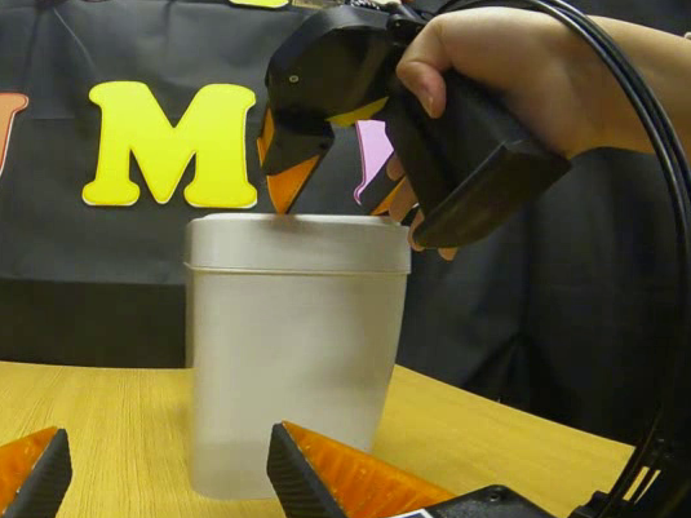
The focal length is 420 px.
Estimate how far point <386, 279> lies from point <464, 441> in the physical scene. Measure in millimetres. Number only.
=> 304
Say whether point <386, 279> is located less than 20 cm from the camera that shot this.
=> No.
